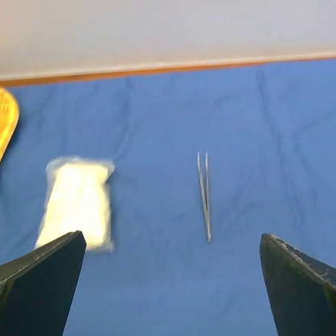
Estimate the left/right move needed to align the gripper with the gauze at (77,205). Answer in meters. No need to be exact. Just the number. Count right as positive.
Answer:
-0.12
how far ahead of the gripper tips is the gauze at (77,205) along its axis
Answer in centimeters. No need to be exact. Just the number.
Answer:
15
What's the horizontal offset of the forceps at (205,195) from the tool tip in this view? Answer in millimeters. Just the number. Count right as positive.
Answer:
31
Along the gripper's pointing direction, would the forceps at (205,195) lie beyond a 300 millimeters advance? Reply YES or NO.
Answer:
NO
